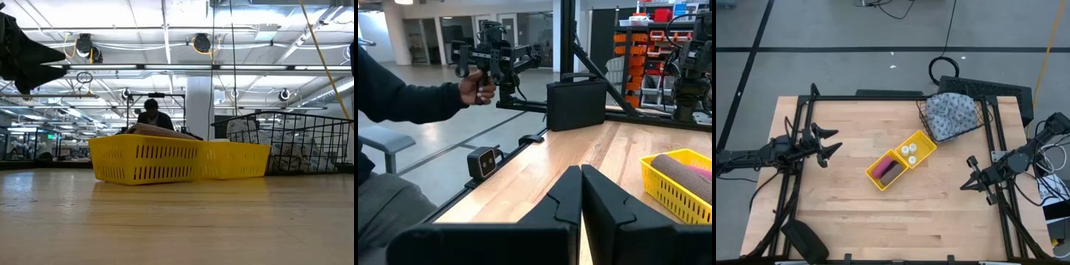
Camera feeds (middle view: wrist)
Hey, which is nearer the camera, the surface at (536, 12) or the dark sleeve at (385, 88)?
=> The dark sleeve at (385, 88) is in front.
Hey, which is nearer the camera, the surface at (437, 51) or the surface at (639, 52)?
=> The surface at (639, 52) is in front.
Hey, which is nearer the camera, the surface at (620, 131) or the surface at (616, 207)?
=> The surface at (616, 207) is in front.
Hey, which is nearer the camera, the surface at (446, 18) or the surface at (703, 107)?
=> The surface at (703, 107) is in front.
